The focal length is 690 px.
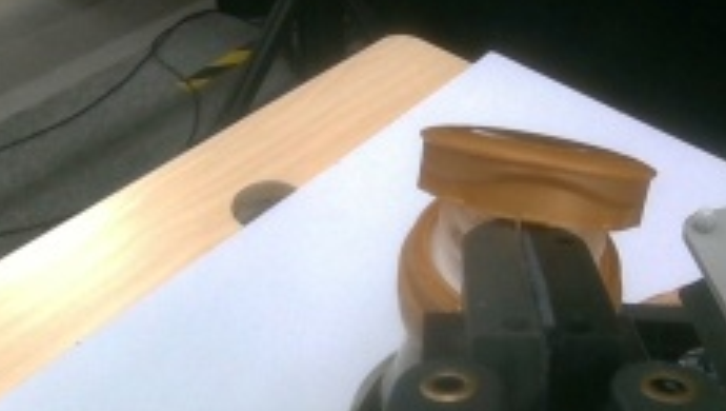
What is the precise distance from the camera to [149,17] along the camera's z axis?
1925 mm

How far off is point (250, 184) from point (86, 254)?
0.12 m

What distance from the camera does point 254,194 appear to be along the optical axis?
49.8 cm

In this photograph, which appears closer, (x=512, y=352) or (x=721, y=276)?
(x=512, y=352)

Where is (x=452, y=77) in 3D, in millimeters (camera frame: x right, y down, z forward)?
(82, -114, 614)

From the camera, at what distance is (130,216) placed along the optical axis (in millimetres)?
480

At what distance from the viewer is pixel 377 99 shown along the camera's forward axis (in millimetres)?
586

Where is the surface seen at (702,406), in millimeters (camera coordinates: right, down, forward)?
(34, 20, 64)

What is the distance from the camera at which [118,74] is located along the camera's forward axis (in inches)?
68.72

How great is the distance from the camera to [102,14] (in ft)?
6.32

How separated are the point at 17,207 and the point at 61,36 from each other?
1.984 feet

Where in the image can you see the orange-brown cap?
(535, 172)

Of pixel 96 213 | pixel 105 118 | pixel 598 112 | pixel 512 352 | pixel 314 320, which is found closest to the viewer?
pixel 512 352

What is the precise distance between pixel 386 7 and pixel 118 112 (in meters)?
0.68

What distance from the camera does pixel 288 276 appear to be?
0.42 meters

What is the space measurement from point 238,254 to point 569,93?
31.1cm

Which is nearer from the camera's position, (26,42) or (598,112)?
(598,112)

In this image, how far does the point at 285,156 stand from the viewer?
530 mm
